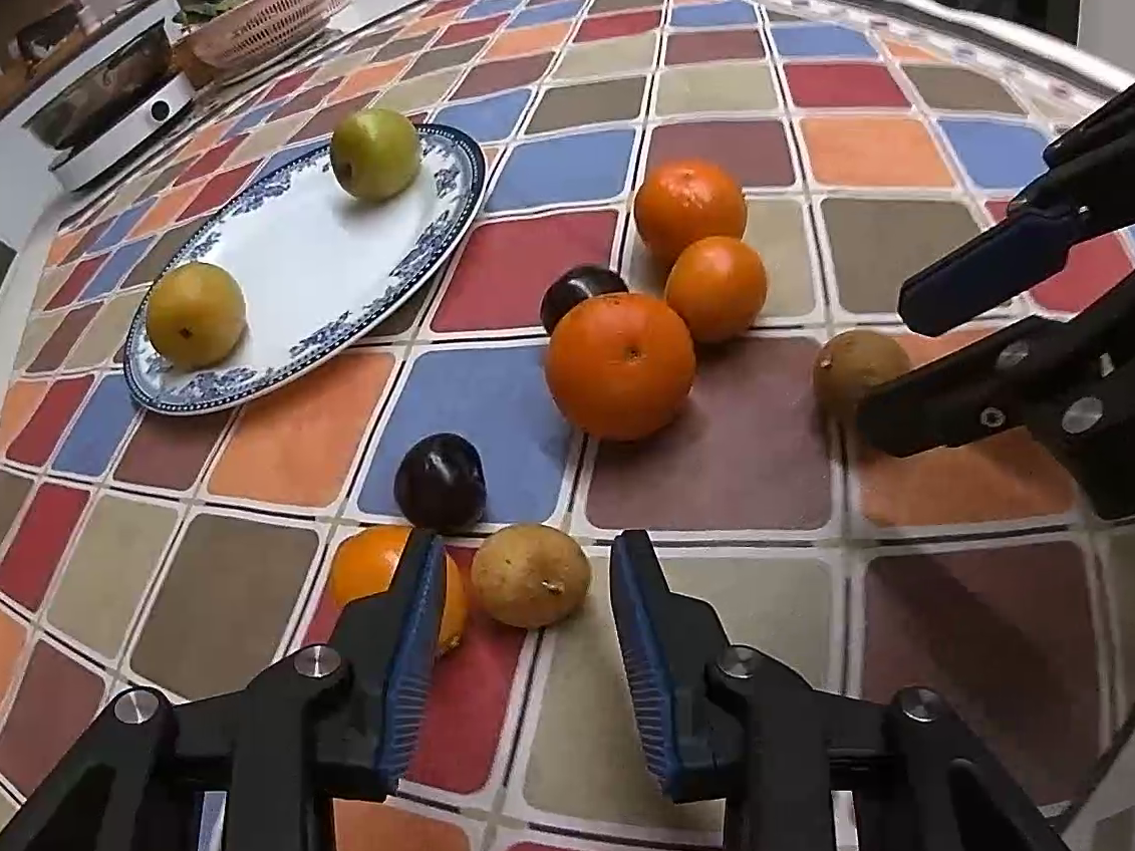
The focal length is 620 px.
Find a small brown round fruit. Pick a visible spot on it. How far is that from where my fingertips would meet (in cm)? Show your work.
Where the fingertips would meet: pixel (526, 552), depth ~ 13.1 cm
Small brown round fruit: pixel (531, 571), depth ~ 13.8 cm
Ahead = object depth - fingertip depth = 13.8 - 13.1 = 0.7 cm
Right of the fingertips ~ 0.1 cm
Down from the fingertips ~ 0.7 cm
Straight-line distance = sqrt(ahead**2 + right**2 + down**2) = sqrt(0.7**2 + 0.1**2 + 0.7**2) = 1.0 cm
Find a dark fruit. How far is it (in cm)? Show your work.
Position in the image: (442, 472)
Opposite edges: (394, 483), (485, 483)
Size in the image = 485 - 394 = 91 px
True size ~ 2.5 cm
Depth = focal length * true size / size in the image = 620 * 2.5 / 91 = 17.0 cm
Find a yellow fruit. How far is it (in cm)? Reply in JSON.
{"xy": [196, 304], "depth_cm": 24.1}
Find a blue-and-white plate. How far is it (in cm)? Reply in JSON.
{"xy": [319, 263], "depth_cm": 29.3}
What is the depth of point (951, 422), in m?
0.10
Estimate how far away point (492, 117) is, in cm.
35.3
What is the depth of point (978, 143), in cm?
22.3
